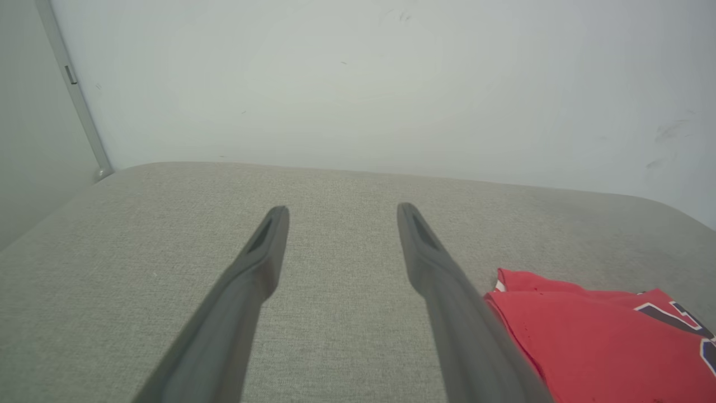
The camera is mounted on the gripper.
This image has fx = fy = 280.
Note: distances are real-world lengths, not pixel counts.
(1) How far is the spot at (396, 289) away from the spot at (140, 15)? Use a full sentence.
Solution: The real-world distance between the spot at (396, 289) and the spot at (140, 15) is approximately 0.66 m.
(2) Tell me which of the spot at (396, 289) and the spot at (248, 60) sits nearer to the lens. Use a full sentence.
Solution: Between the spot at (248, 60) and the spot at (396, 289), the nearer to the camera turns out to be the spot at (396, 289).
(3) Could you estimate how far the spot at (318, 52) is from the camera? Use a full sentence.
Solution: The distance between the lens and the spot at (318, 52) is 0.55 m.
